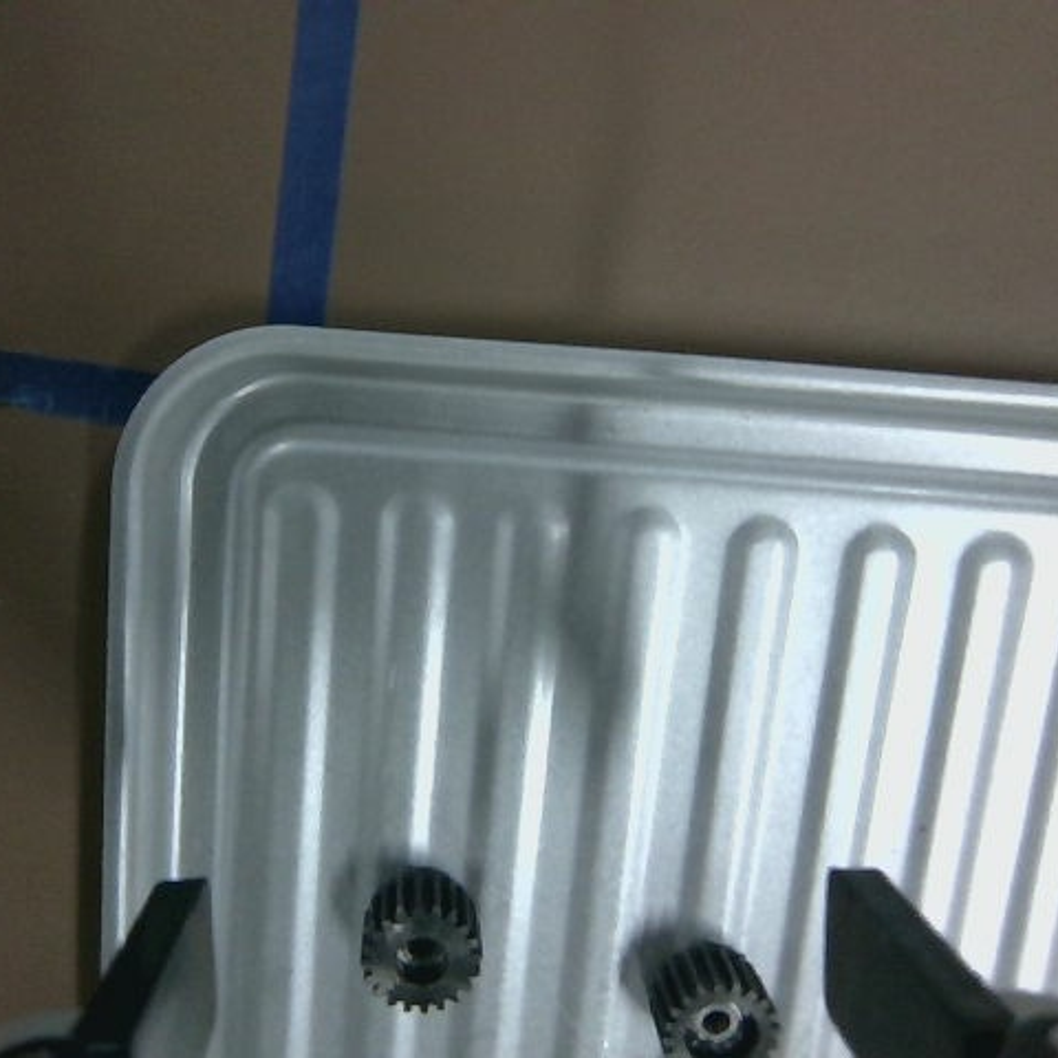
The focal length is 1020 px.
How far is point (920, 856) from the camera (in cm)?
18.8
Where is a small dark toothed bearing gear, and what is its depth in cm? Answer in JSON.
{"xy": [419, 920], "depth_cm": 17.9}
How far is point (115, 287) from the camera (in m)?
0.173
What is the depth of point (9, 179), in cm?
17.0
